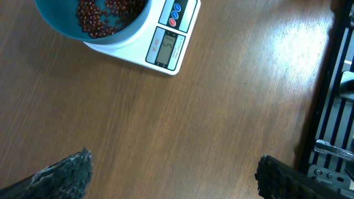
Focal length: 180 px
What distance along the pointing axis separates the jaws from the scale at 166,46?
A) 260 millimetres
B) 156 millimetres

A

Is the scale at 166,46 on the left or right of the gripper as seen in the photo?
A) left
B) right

A

